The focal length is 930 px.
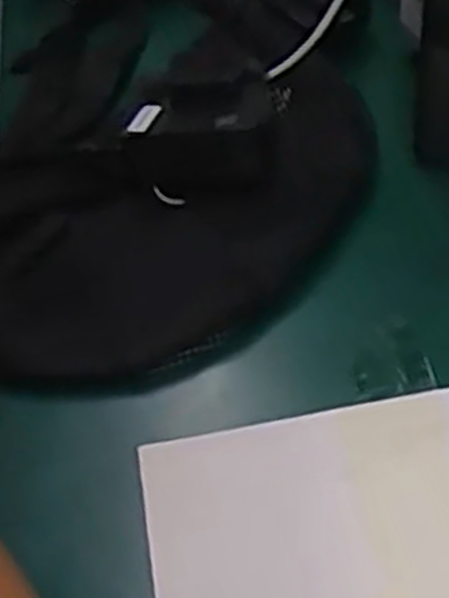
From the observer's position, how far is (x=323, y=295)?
46.0cm

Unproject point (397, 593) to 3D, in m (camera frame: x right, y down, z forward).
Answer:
(0.065, 0.111, 0.349)

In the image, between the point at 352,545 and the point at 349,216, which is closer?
the point at 352,545

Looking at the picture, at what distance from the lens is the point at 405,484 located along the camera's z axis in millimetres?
378

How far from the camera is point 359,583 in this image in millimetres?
353

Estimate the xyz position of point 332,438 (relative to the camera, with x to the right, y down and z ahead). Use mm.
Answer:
(46, 60, 399)

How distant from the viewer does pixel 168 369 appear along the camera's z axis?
0.441m

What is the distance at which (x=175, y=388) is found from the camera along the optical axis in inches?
17.07

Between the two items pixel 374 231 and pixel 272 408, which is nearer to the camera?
pixel 272 408

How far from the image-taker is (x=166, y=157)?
0.497 meters

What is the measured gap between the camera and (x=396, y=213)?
0.486m

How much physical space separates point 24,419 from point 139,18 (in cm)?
31.7

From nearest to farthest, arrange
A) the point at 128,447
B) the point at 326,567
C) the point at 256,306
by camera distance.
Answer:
1. the point at 326,567
2. the point at 128,447
3. the point at 256,306

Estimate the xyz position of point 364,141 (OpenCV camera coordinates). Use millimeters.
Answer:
(75, -84, 501)

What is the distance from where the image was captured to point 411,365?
0.421 meters

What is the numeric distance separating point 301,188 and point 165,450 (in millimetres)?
168

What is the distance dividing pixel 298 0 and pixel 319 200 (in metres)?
0.215

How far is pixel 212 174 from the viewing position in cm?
49.8

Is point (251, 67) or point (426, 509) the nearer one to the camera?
point (426, 509)

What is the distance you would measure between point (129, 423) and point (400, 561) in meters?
0.132

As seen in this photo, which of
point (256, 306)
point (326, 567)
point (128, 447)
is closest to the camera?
point (326, 567)

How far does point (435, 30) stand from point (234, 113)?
0.109m

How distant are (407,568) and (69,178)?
0.268 metres
